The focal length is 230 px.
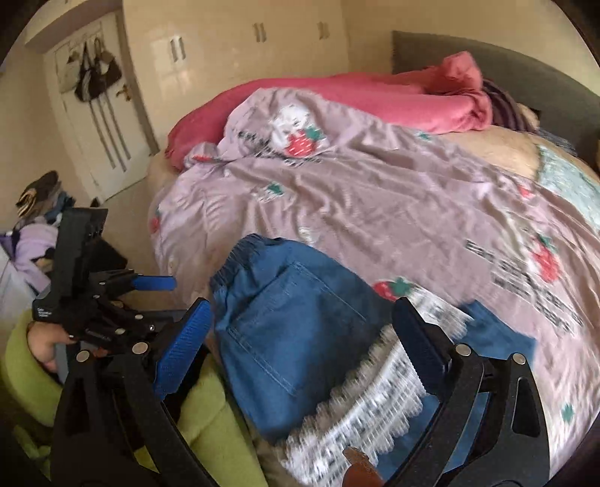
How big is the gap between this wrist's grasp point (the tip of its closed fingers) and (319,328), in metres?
0.093

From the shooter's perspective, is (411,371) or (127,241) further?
(127,241)

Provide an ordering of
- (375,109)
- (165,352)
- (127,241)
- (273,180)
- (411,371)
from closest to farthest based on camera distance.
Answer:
(165,352)
(411,371)
(273,180)
(375,109)
(127,241)

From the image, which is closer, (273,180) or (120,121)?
(273,180)

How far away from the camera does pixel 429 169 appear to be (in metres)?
0.394

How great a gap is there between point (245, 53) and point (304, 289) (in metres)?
2.302

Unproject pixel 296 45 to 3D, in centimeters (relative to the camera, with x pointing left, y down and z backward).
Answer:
(2.8, -200.1, -177.0)

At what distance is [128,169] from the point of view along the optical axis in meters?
1.927

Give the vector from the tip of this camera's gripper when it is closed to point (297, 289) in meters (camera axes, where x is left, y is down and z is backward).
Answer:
(0.003, 0.013, -0.096)

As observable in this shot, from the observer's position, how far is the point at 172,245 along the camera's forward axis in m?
0.361

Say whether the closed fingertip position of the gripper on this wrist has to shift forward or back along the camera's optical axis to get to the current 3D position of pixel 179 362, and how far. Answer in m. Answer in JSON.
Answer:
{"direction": "back", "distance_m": 0.059}

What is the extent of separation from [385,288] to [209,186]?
395mm

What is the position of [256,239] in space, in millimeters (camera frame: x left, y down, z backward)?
(48, 1, -253)

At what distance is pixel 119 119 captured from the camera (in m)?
1.563

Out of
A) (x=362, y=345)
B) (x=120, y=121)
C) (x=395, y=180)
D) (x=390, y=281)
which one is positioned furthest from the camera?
(x=120, y=121)

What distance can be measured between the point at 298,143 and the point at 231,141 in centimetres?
15.7

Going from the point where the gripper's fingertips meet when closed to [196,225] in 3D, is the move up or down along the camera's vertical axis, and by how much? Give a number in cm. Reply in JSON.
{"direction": "up", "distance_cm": 6.0}

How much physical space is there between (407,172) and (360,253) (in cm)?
21.6

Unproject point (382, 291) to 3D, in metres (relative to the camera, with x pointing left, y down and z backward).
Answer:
(-0.092, 0.059, -0.241)

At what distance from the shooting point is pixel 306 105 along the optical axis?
1.728ft

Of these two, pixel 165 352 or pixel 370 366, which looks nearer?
pixel 165 352

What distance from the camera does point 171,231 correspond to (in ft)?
1.243

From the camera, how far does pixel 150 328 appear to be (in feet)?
0.469

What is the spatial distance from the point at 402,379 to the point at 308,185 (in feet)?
1.135

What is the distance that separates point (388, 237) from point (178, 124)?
807 mm

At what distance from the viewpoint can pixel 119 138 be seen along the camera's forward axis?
1676 millimetres

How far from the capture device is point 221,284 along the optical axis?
9.23 inches
